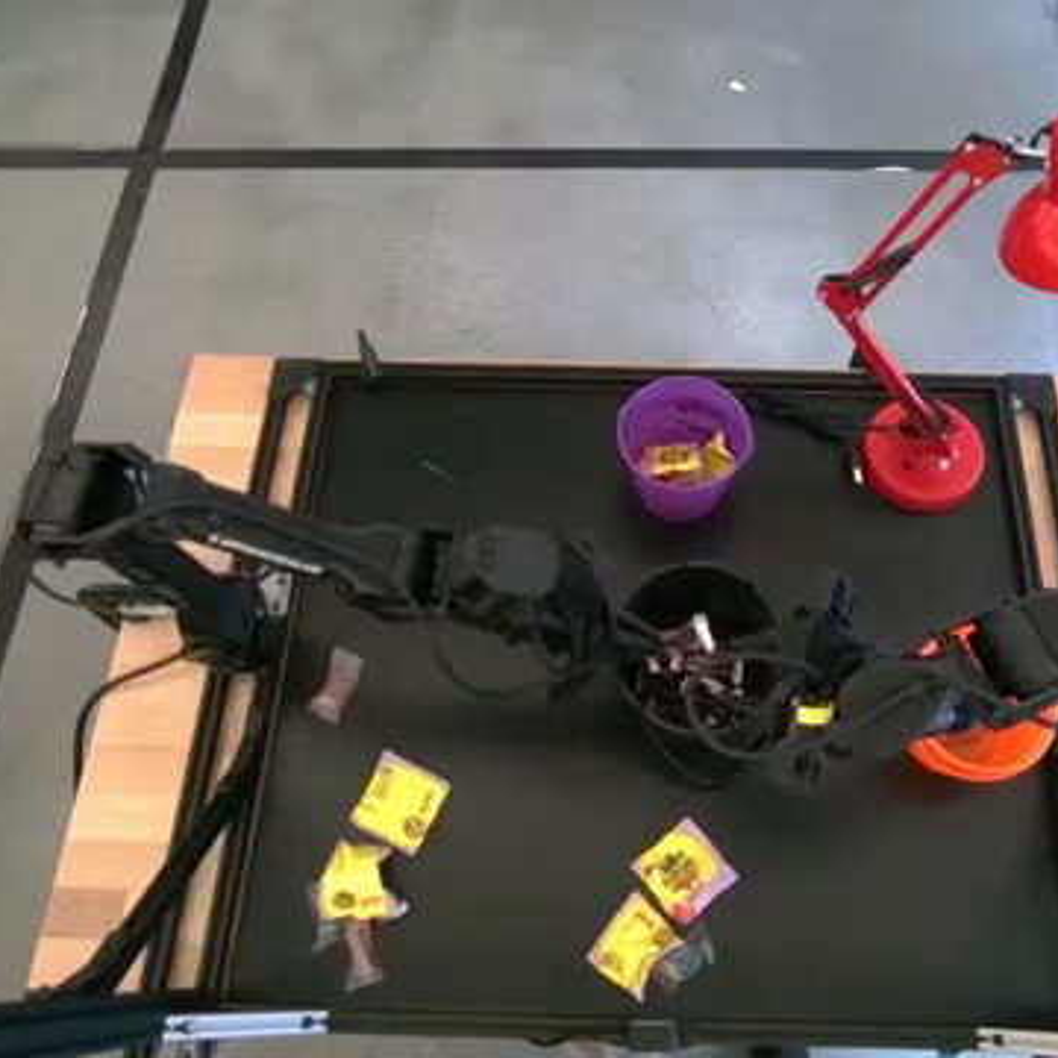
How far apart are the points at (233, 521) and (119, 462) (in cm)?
10.9
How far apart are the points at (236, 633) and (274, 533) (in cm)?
23.7
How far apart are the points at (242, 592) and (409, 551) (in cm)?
24.8
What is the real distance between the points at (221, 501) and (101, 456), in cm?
10.5
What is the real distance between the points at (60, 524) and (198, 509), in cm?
9.6
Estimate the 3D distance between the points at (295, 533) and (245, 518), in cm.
3.8
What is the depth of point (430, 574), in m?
0.786
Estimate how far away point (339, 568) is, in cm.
74.3
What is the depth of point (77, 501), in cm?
69.1
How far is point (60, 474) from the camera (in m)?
0.690
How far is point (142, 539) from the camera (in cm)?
69.6
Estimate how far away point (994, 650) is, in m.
0.656
